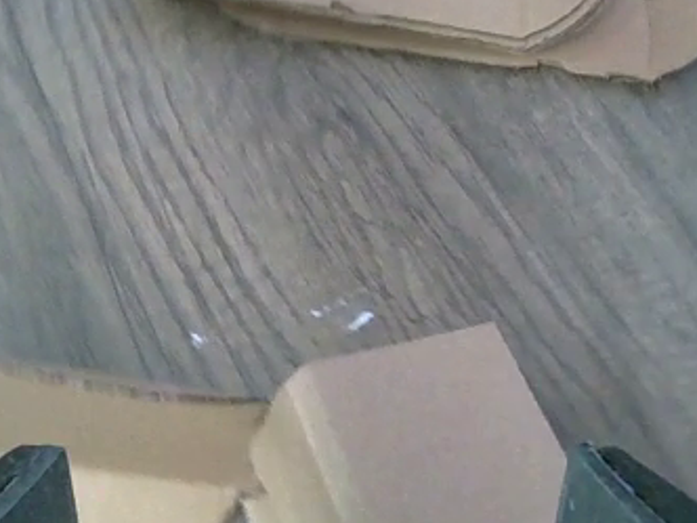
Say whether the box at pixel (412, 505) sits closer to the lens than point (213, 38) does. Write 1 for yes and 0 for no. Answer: 1
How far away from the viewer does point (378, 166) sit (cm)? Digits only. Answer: 35.1
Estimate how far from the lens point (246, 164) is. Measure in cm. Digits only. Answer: 34.8
